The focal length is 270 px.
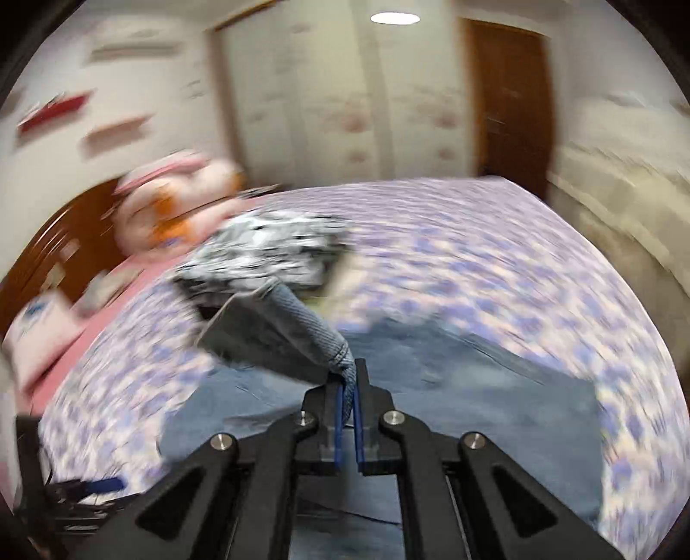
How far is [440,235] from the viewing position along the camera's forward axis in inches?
27.53

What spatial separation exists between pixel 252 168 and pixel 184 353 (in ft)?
7.20

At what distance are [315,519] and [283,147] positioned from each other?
2365 millimetres

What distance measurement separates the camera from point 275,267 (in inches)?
15.60

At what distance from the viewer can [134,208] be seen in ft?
2.97

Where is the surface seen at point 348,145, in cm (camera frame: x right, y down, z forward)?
(2.2, -118.4, 184.0)

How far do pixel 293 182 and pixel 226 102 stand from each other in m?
1.05

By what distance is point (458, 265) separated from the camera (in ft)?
1.82

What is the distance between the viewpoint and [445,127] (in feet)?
5.14

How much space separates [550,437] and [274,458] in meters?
0.33

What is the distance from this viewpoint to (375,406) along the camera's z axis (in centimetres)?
9.0

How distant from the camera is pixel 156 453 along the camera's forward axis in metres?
0.27

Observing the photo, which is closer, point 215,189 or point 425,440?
point 425,440

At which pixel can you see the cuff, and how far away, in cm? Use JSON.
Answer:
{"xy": [345, 362], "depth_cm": 10.5}

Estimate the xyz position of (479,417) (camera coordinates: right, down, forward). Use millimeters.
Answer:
(165, 149, 273)

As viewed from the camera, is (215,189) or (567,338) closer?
(567,338)

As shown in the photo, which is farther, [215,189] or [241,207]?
[241,207]

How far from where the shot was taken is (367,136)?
1761 mm
